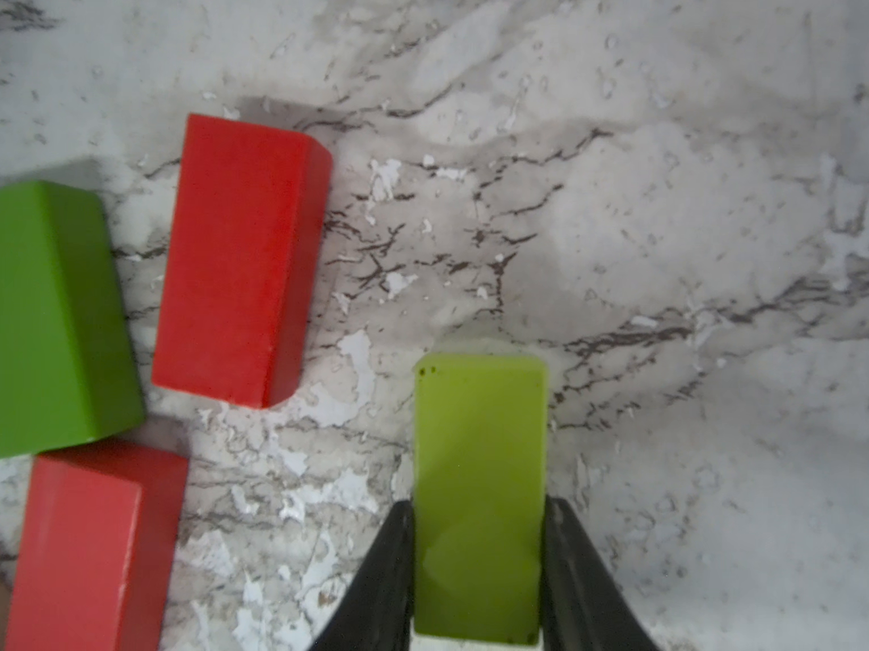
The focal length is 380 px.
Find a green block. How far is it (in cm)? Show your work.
Position in the image: (481, 397)
Edge pixels: (413, 497), (544, 500)
Apparent size = √((544 - 413)² + (500 - 497)²) = 131 px
Physical size ≈ 2.9 cm
Depth = focal length · physical size / apparent size = 380 · 2.9 / 131 = 8.4 cm
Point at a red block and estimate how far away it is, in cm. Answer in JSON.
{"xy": [254, 172], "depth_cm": 8.7}
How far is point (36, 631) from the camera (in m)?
0.095
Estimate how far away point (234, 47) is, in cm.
10.1
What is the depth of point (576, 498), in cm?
10.0
